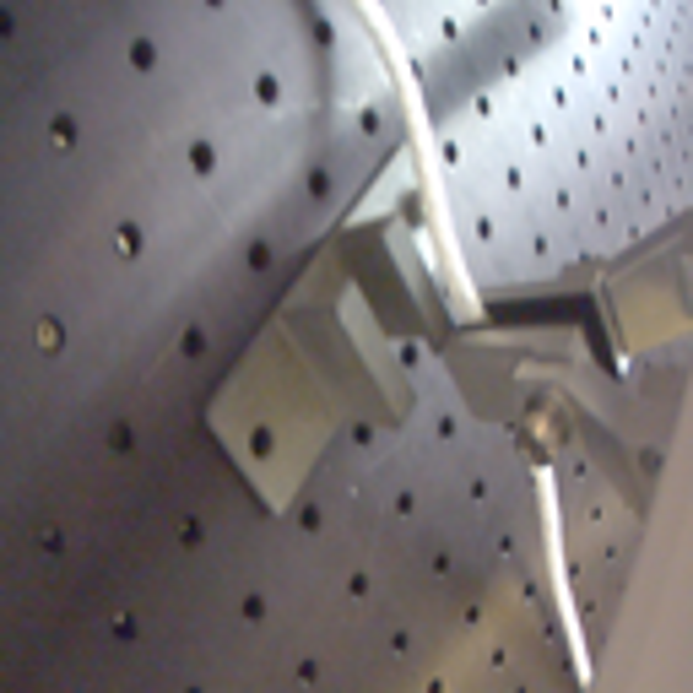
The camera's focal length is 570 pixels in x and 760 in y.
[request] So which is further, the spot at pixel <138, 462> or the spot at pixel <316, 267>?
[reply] The spot at pixel <316, 267>.
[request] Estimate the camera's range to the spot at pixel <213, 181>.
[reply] About 135 mm.
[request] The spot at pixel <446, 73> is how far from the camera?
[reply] About 184 mm.
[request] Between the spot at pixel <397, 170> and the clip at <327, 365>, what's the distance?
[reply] About 52 mm.
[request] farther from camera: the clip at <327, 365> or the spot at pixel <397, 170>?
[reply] The spot at pixel <397, 170>.
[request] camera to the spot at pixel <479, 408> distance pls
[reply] About 137 mm.
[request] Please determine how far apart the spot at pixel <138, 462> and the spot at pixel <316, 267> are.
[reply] About 58 mm.
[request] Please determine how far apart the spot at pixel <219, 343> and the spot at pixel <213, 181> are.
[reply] About 30 mm.
